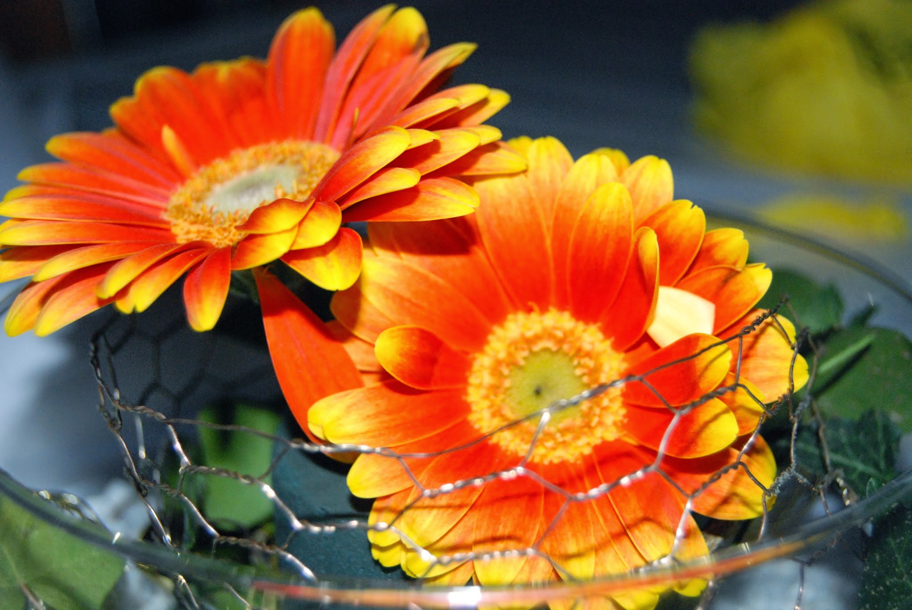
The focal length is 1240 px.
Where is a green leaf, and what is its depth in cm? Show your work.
Location: (324, 505)
Opposite edges: (280, 434), (368, 578)
Apparent span = √((368 − 280)² + (578 − 434)²) = 169 px
Physical span ≈ 3.1 cm
Depth = focal length × physical span ÷ apparent span = 1240 × 3.1 ÷ 169 = 22.7 cm
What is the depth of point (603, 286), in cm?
23.0
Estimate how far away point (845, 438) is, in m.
0.25
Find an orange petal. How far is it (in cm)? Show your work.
Location: (301, 350)
Opposite edges: (259, 270), (312, 438)
Apparent span = √((312 − 259)² + (438 − 270)²) = 176 px
Physical span ≈ 3.1 cm
Depth = focal length × physical span ÷ apparent span = 1240 × 3.1 ÷ 176 = 21.8 cm
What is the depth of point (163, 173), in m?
0.26
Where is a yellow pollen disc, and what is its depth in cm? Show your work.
Location: (244, 188)
Opposite edges: (172, 224), (330, 148)
Apparent span = √((330 − 172)² + (224 − 148)²) = 175 px
Physical span ≈ 3.5 cm
Depth = focal length × physical span ÷ apparent span = 1240 × 3.5 ÷ 175 = 24.8 cm
